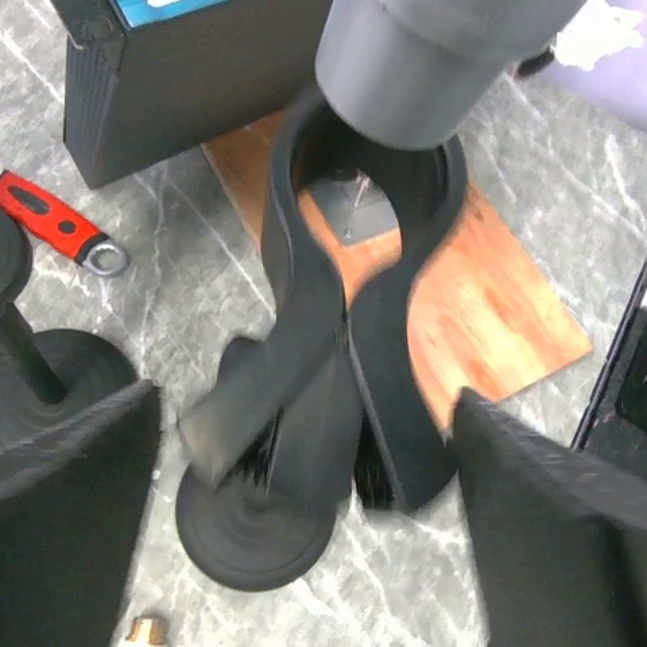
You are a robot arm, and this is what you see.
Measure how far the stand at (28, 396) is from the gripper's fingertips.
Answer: 32.0 centimeters
